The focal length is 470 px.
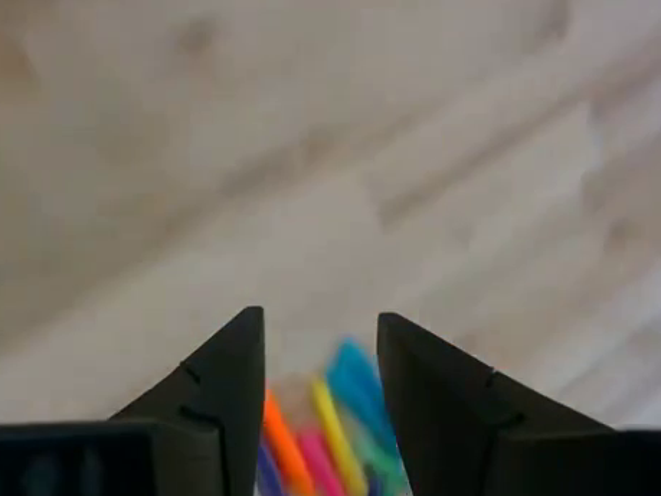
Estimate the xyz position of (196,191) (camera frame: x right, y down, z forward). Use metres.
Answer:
(-0.063, -0.027, 0.215)

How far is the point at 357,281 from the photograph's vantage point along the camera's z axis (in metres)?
0.26

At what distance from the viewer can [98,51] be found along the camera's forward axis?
0.19 m

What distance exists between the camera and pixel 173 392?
6.5cm

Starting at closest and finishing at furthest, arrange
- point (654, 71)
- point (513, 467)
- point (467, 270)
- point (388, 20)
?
point (513, 467) < point (388, 20) < point (467, 270) < point (654, 71)

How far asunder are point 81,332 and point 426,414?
18.2cm

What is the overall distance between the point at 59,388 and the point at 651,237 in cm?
38.9

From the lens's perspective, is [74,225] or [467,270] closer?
[74,225]

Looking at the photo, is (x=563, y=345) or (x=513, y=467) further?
(x=563, y=345)

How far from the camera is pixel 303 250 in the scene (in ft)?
0.80

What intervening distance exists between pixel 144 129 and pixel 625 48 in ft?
0.96

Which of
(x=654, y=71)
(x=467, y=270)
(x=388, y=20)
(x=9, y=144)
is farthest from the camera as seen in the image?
(x=654, y=71)

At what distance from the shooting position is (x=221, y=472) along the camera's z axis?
2.38 inches

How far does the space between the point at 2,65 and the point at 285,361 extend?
0.19 m

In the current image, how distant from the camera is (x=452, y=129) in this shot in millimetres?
265

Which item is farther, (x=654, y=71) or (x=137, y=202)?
(x=654, y=71)

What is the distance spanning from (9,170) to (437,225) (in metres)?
0.22

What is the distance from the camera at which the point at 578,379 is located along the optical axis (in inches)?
13.85

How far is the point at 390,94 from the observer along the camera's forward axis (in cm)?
24.6

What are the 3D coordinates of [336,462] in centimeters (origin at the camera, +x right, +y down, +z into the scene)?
(0.3, 12.5, 27.3)

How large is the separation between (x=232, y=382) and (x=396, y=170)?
0.20m

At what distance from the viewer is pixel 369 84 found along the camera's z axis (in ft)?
0.79

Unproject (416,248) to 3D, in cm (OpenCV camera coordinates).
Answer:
(4.8, 0.0, 27.2)
